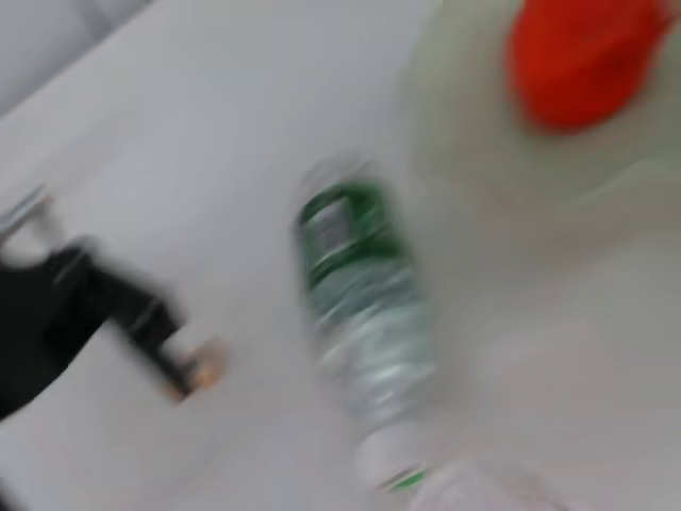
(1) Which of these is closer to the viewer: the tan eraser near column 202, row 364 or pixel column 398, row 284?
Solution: pixel column 398, row 284
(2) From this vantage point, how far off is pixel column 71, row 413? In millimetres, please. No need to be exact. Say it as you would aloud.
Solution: four hundred six millimetres
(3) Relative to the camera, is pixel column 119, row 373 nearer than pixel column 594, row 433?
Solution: no
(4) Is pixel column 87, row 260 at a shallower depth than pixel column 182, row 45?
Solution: yes
